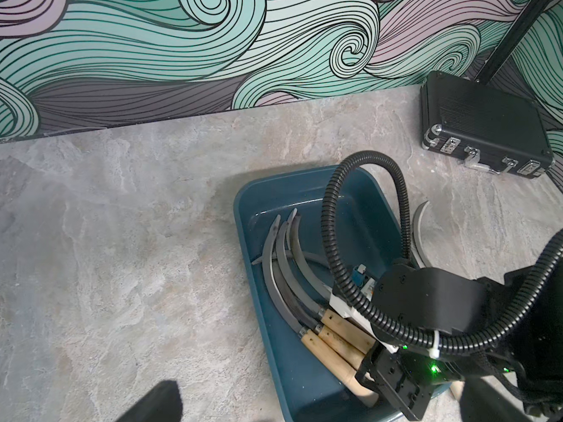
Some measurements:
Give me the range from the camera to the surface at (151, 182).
That's 52.1 cm.
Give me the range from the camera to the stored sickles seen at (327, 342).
That's 40.2 cm.
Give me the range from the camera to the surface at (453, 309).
That's 17.2 cm.
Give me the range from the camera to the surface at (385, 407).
That's 33.7 cm.
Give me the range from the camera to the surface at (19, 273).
That's 44.1 cm.
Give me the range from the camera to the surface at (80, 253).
That's 45.8 cm.
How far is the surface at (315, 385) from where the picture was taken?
38.6 cm or so.
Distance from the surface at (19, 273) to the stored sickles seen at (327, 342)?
I'd say 43.4 cm.
